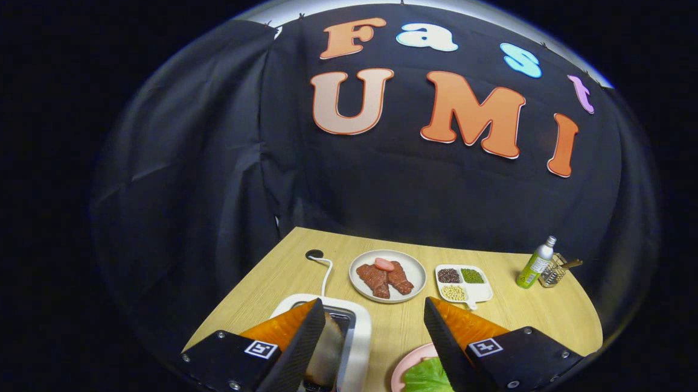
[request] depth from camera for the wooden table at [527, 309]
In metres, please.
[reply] 0.360
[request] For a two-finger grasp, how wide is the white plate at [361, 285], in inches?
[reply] 7.7
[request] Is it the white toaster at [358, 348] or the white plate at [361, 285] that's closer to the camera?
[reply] white toaster
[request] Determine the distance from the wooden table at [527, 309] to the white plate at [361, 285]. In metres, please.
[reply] 0.460
